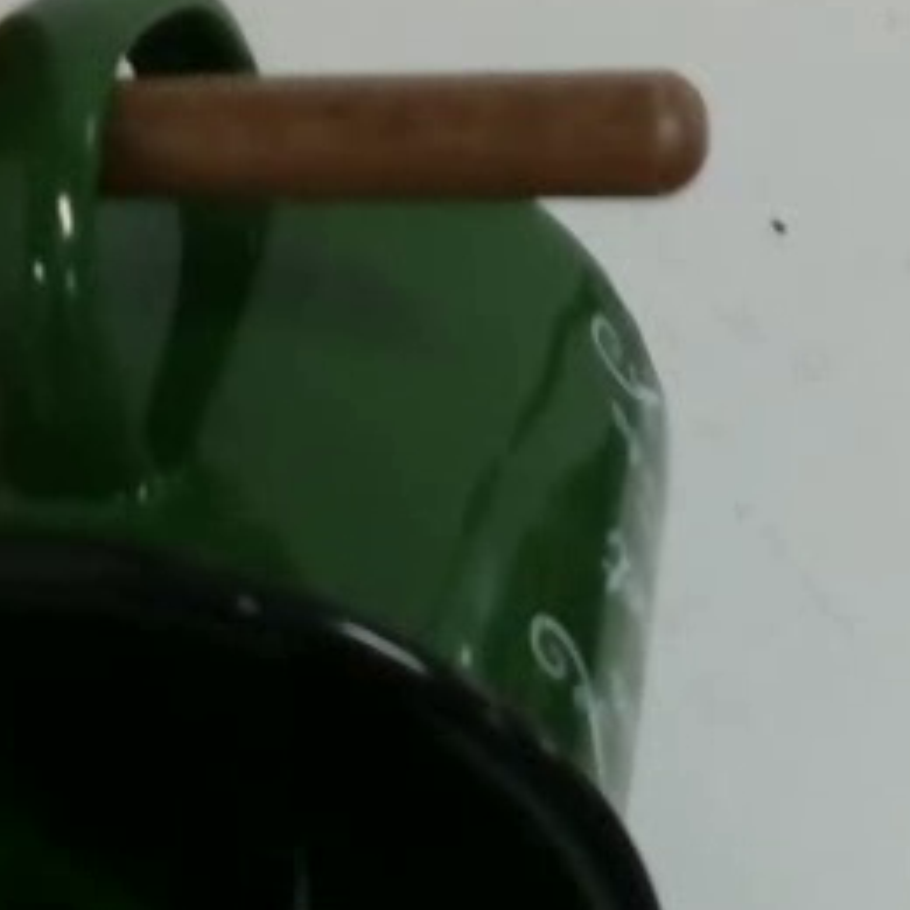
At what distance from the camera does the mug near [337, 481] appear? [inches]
About 6.9 inches from the camera.
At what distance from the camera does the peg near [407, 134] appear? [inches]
About 6.2 inches from the camera.
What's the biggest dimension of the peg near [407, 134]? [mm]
Around 46 millimeters, longest side.
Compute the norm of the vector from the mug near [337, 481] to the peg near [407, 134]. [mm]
Around 30 millimeters, point to point.
